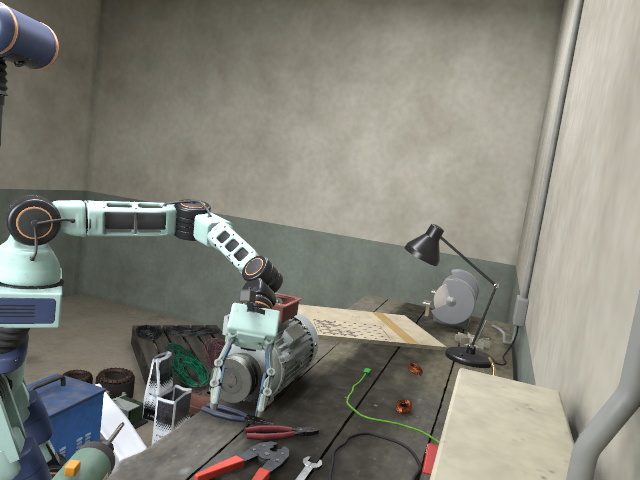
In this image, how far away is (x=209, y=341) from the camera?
3.672 metres

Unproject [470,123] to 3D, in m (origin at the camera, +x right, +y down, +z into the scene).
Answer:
(1.024, -0.792, 3.642)

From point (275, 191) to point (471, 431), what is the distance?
3606 mm

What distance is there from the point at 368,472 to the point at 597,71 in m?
1.002

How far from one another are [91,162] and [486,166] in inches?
130.34

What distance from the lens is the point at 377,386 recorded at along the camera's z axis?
1.521 m

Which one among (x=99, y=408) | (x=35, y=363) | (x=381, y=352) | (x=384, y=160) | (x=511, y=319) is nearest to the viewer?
(x=381, y=352)

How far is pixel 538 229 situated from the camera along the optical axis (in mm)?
1954

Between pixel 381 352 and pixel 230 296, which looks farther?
pixel 230 296

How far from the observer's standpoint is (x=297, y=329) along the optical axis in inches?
53.96

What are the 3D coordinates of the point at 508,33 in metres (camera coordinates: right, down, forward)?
(1.241, -1.359, 3.524)

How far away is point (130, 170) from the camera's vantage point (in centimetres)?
456.5

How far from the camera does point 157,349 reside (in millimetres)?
3446

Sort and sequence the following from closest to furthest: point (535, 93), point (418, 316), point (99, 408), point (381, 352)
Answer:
1. point (381, 352)
2. point (99, 408)
3. point (418, 316)
4. point (535, 93)

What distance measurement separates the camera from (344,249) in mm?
3997

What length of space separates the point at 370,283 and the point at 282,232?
0.789 metres

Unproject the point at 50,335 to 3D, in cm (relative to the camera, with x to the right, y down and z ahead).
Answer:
(-188.5, 66.8, 374.6)

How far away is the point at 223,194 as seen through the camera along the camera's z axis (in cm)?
429.3

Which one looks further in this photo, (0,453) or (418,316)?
(418,316)

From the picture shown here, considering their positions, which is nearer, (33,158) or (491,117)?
(491,117)

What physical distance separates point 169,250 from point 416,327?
2.877 m

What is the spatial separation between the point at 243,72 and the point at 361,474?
3.632 meters

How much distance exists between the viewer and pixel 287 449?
1.086m
